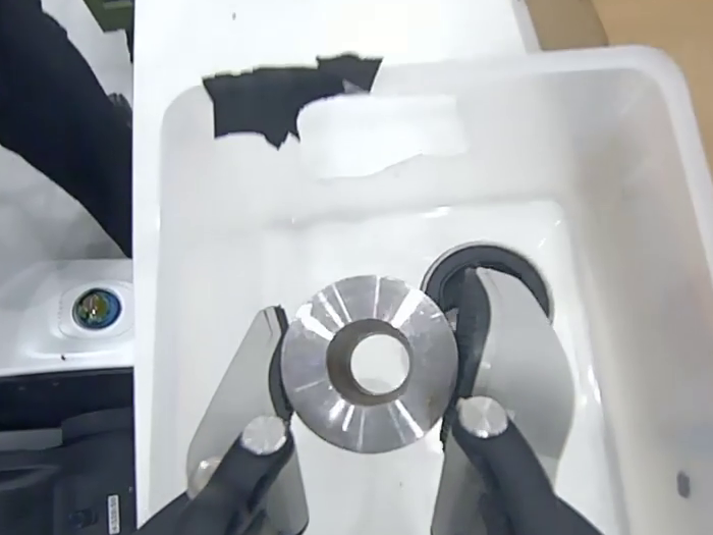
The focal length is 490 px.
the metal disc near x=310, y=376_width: 3.9 centimeters
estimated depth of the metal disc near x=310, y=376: 10.7 centimeters
